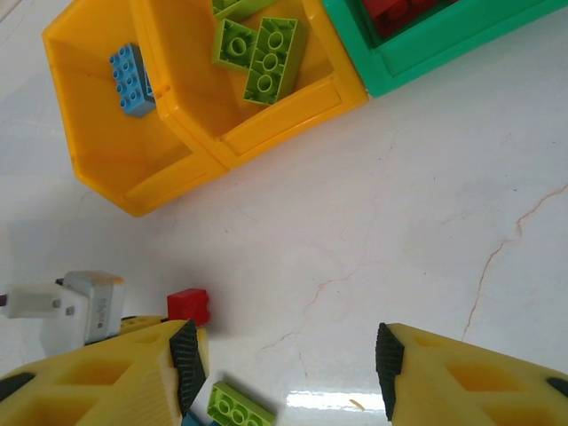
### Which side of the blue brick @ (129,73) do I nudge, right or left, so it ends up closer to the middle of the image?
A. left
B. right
A.

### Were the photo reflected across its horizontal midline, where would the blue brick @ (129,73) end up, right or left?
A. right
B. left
B.

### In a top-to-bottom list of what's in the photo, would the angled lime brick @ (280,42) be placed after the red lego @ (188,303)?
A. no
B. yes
A.

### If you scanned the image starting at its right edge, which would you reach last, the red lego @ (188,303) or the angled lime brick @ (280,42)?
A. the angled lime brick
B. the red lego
B.

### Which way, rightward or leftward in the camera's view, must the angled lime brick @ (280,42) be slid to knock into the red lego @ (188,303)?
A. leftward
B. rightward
A.

